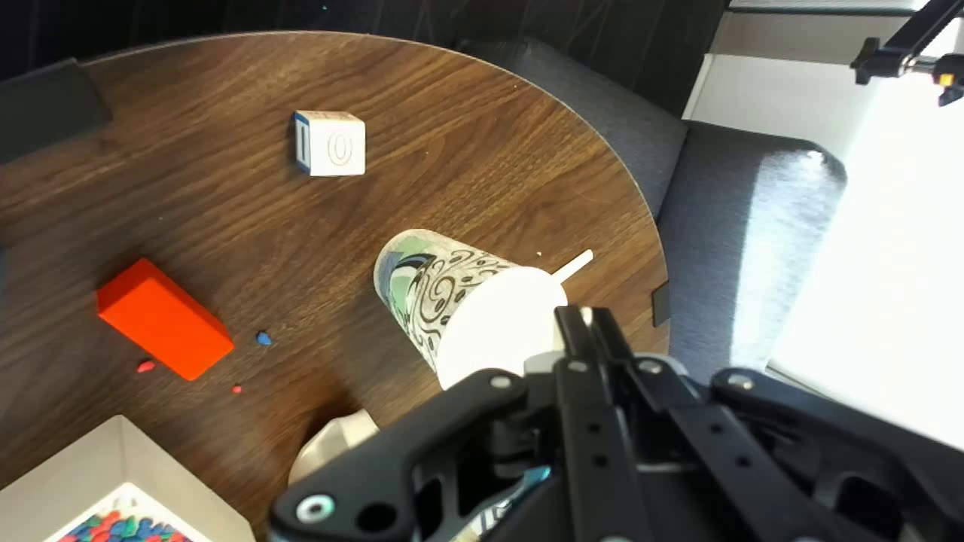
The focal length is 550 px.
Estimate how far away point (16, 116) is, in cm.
24.1
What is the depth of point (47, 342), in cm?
28.3
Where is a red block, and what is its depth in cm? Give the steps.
Position in the image: (164, 318)
Opposite edges: (112, 278), (213, 364)
Size in the image = √((213 - 112)² + (364 - 278)²) = 133 px
Physical size ≈ 6.6 cm
Depth = focal length × physical size / size in the image = 550 × 6.6 / 133 = 27.3 cm
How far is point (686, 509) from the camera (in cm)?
8.7
